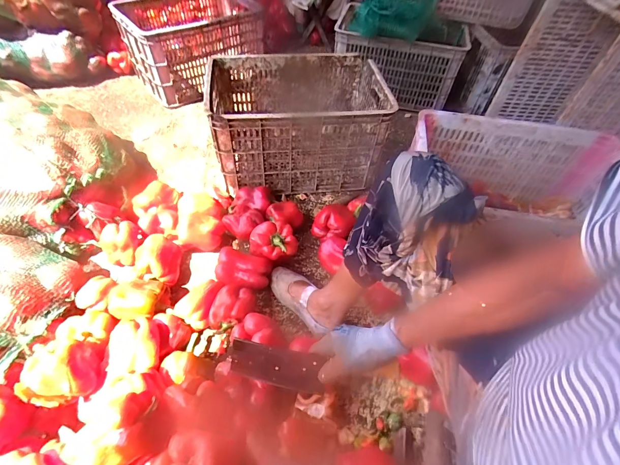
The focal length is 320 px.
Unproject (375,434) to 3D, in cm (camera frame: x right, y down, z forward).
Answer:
(12.9, 39.8, 62.8)

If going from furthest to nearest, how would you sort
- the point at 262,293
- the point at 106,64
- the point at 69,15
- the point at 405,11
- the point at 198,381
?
the point at 106,64, the point at 69,15, the point at 405,11, the point at 262,293, the point at 198,381

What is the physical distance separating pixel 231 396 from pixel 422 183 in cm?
47.5

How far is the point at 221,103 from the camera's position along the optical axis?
1.10 meters

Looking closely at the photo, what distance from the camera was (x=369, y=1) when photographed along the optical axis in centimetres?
113.5

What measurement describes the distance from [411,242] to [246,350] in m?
0.30

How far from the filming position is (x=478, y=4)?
1264 mm

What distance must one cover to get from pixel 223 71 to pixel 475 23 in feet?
3.56

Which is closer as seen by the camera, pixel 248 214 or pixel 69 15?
pixel 248 214

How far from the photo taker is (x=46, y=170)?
2.512 ft

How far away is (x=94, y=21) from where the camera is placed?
1373 mm

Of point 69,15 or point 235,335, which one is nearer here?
point 235,335

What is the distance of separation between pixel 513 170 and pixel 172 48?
4.233ft

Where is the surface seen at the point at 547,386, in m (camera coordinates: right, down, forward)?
(0.198, 0.129, 0.266)

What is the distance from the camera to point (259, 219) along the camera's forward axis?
35.04 inches

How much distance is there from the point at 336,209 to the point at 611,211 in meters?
0.65

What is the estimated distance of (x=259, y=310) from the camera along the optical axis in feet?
2.58

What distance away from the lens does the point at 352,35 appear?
1.24 meters

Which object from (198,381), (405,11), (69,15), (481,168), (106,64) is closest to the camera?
(198,381)

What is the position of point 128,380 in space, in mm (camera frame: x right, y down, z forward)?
(-312, 255, 549)

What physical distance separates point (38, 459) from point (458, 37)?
179.4 centimetres

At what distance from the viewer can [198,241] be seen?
0.82 m
